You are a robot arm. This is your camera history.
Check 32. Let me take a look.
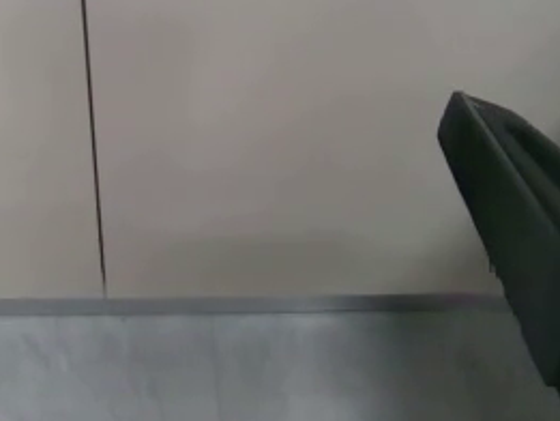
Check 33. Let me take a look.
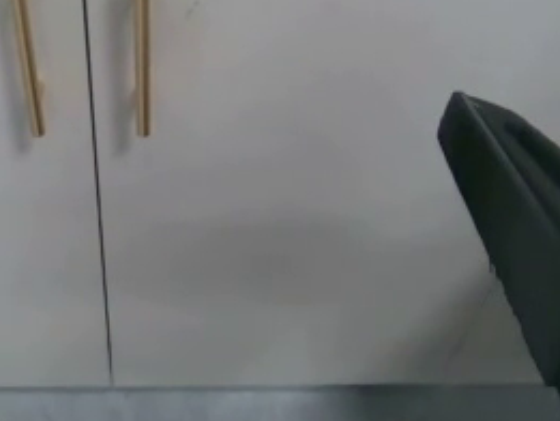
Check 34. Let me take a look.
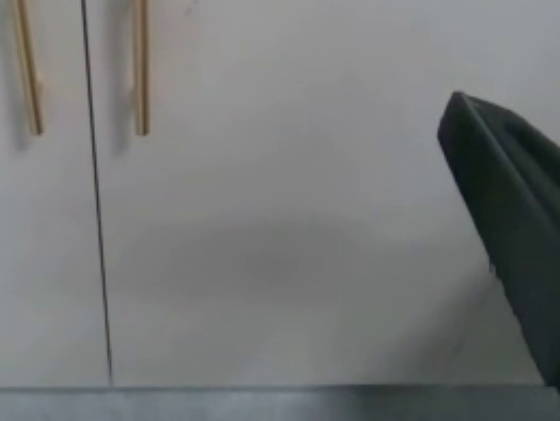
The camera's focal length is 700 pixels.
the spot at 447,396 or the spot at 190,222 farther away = The spot at 447,396
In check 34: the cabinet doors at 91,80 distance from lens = 524 mm
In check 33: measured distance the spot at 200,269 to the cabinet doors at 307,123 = 215 mm
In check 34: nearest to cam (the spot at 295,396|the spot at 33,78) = The spot at 33,78
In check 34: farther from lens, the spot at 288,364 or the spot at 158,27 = The spot at 288,364
